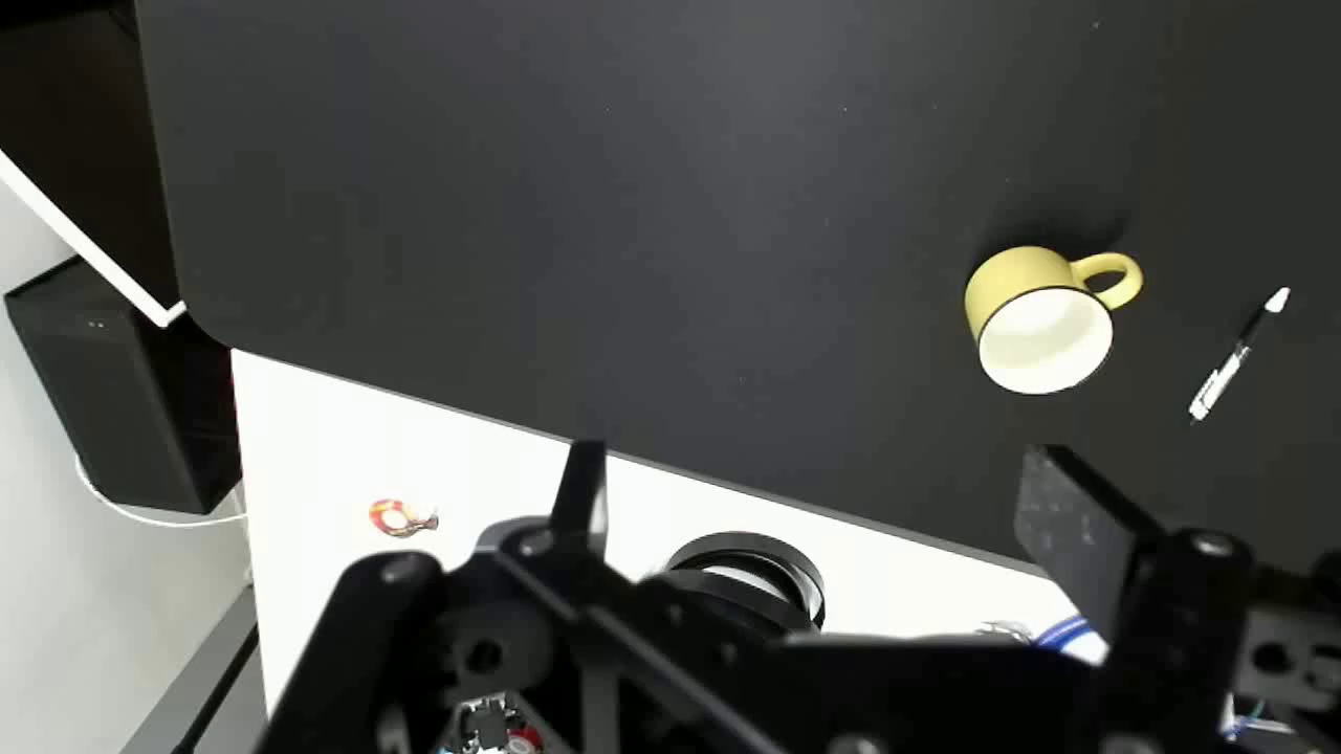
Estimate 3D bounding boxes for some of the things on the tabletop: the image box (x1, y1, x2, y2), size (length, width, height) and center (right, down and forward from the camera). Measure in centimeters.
- yellow mug: [965, 246, 1143, 395]; [11.5, 8.9, 8.9]; [29.4, -5.5, 60.6] cm

